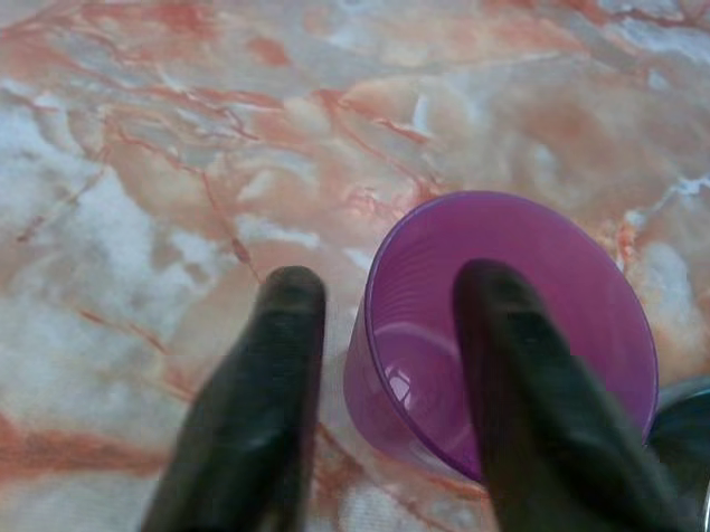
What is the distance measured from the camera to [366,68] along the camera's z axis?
0.869 ft

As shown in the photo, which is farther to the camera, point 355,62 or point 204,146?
point 355,62

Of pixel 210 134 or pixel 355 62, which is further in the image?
pixel 355 62

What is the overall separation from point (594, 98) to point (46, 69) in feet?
1.038

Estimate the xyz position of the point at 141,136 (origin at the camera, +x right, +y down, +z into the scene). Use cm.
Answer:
(-9.8, -5.9, 20.9)

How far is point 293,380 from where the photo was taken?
6.6 centimetres

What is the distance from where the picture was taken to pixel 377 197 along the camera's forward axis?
221mm

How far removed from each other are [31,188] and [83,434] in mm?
104

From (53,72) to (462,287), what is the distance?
0.226 metres

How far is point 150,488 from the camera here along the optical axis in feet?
0.477

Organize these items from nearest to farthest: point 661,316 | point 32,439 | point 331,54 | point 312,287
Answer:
point 312,287
point 32,439
point 661,316
point 331,54

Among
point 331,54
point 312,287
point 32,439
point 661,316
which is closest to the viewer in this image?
point 312,287

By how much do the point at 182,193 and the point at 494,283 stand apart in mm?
154

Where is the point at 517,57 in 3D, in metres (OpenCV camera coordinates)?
(0.108, -0.140, 0.303)

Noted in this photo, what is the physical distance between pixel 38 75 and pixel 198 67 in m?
0.072

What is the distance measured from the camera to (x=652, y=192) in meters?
0.265

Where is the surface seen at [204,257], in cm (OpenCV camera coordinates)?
(-6.2, -0.3, 18.7)

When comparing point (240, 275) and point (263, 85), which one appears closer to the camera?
point (240, 275)

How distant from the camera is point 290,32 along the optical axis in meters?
0.267

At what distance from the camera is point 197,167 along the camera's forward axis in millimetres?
208

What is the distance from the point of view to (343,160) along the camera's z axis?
228mm

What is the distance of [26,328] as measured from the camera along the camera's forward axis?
16.0cm
